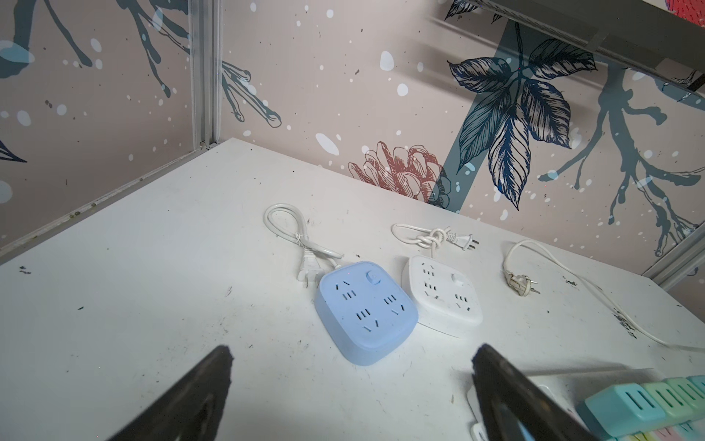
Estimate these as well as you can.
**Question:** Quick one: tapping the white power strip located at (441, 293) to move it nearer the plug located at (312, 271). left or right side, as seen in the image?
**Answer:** right

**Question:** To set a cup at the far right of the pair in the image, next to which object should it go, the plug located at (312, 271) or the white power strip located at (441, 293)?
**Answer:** the white power strip

